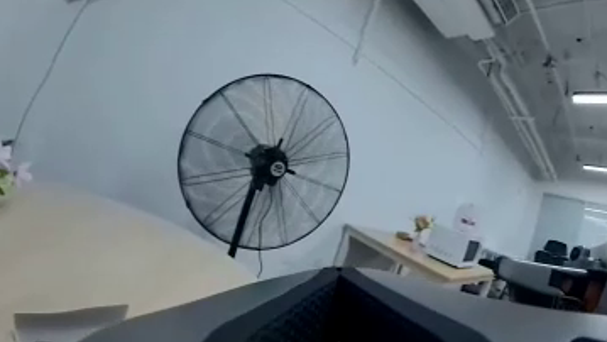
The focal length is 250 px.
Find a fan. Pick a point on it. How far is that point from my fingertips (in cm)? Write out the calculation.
Where the fingertips would meet: pixel (352, 261), depth ≈ 11.0 cm
Fan: pixel (264, 137), depth ≈ 110.5 cm
Ahead = object depth - fingertip depth = 110.5 - 11.0 = 99.5 cm
Right of the fingertips ≈ -32.1 cm
Down from the fingertips ≈ -8.3 cm
Total distance = sqrt(ahead^2 + right^2 + down^2) = sqrt(99.5^2 + (-32.1)^2 + (-8.3)^2) = 104.9 cm
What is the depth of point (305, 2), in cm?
178.8
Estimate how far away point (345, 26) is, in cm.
201.9
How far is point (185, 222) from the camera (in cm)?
144.0
